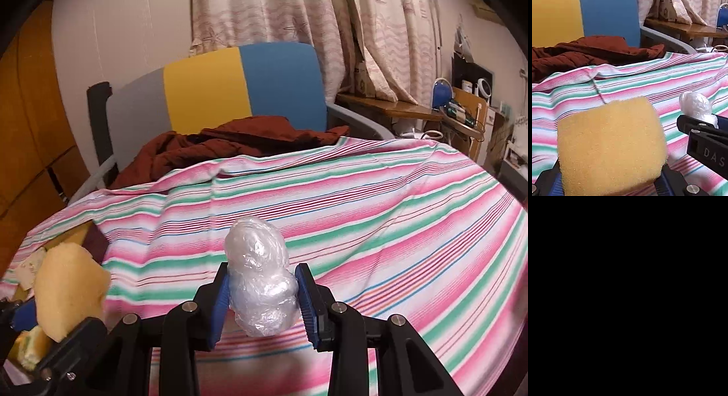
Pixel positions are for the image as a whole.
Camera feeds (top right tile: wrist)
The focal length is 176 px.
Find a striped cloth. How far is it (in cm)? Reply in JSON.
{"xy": [715, 78], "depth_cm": 45.3}
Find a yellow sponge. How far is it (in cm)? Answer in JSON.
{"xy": [609, 151], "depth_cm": 9.5}
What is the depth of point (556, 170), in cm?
9.1
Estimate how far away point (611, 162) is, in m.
0.09
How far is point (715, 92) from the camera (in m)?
0.40
